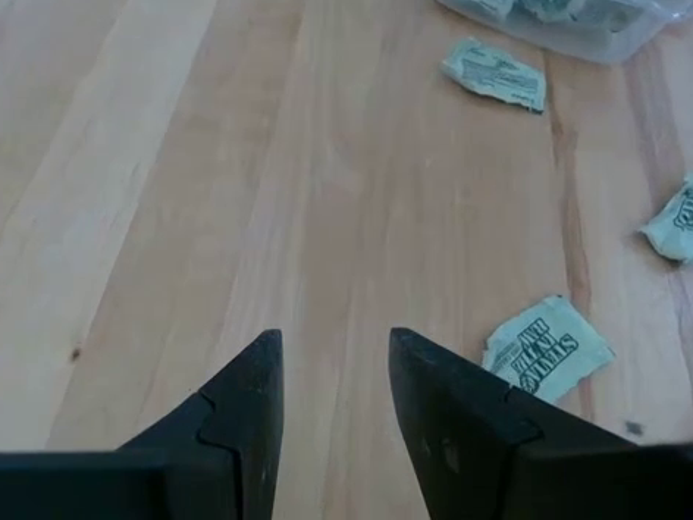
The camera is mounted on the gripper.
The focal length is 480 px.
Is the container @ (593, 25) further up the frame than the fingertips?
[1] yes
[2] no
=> [1] yes
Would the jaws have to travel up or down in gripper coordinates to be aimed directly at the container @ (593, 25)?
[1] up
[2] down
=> [1] up
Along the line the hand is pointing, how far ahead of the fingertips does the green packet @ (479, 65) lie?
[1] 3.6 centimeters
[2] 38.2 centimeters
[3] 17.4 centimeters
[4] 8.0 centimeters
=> [3] 17.4 centimeters
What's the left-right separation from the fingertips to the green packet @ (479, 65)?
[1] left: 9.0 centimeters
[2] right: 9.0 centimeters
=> [2] right: 9.0 centimeters
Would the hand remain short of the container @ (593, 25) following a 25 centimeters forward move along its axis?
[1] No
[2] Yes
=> [1] No
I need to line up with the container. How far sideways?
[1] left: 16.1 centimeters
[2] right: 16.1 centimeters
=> [2] right: 16.1 centimeters
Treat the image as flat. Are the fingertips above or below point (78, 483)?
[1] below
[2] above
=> [2] above
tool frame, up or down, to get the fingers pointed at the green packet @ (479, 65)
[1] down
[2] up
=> [2] up
